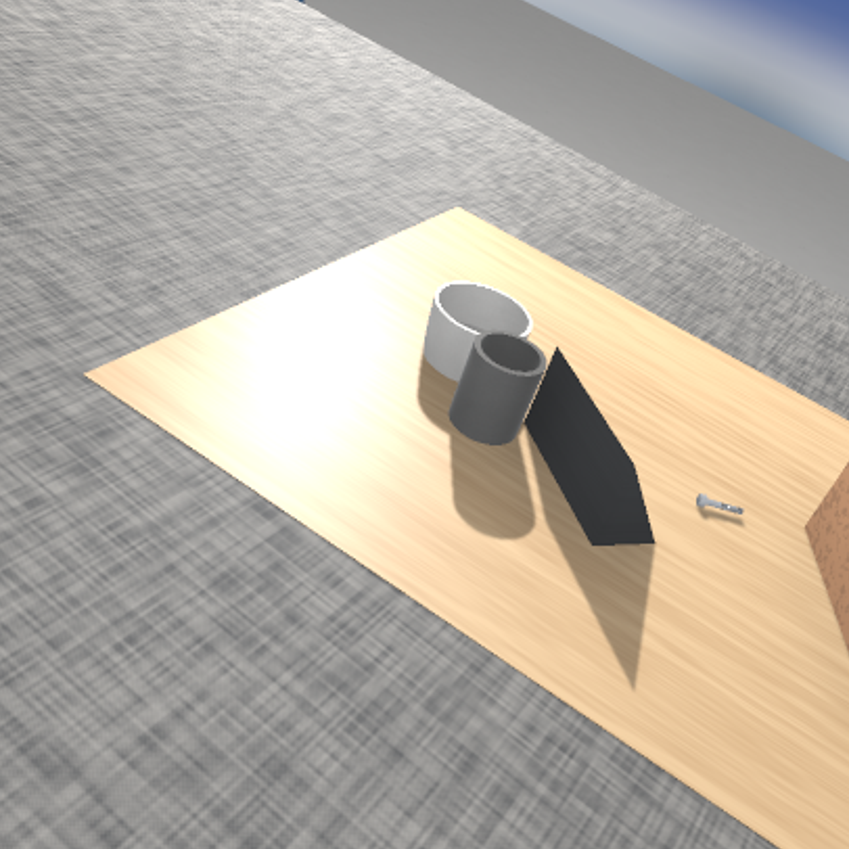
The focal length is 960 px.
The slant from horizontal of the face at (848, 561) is 90°.
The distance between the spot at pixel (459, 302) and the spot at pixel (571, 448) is 107 mm.
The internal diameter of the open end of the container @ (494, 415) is 27 mm.
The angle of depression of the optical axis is 36°.
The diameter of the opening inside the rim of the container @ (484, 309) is 44 mm.
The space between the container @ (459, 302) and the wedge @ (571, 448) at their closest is 24 mm.
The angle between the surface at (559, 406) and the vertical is 0°.
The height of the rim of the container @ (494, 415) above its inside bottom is 34 mm.
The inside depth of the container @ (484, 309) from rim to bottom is 22 mm.
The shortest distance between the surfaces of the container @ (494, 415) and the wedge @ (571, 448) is 4 mm.
